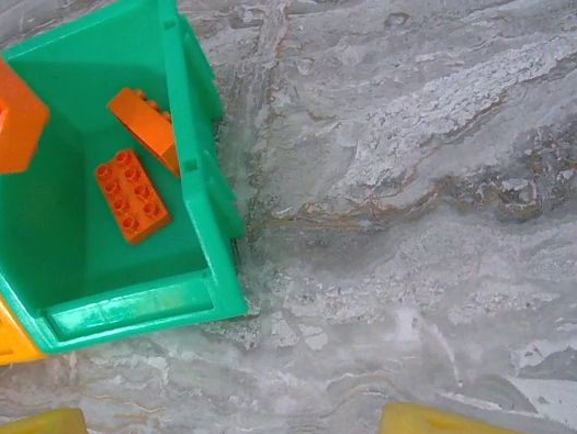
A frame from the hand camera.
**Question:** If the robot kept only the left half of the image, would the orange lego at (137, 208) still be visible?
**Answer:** yes

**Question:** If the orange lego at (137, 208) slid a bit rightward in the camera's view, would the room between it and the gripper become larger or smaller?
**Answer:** smaller

